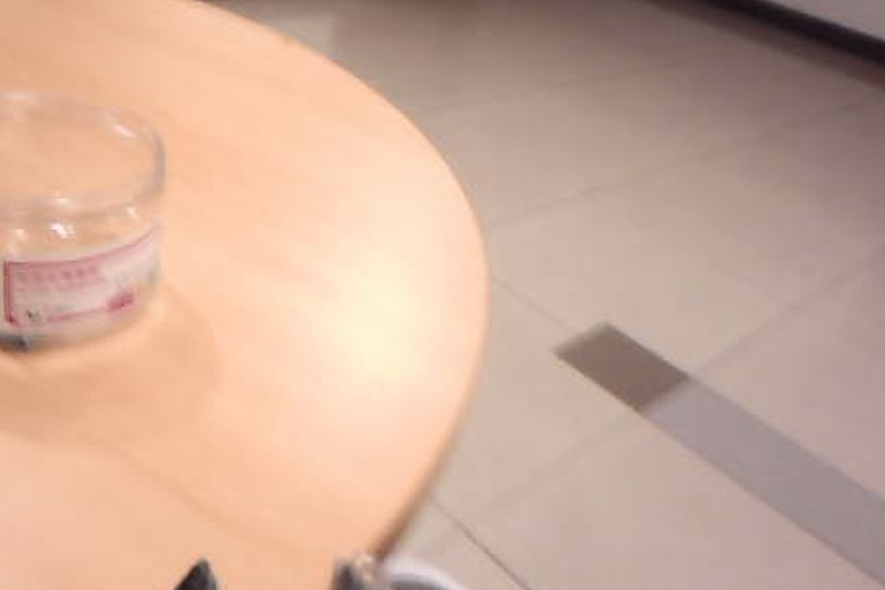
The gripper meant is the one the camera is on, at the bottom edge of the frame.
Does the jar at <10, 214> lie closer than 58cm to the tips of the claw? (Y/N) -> Y
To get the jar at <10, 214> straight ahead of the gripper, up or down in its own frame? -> down
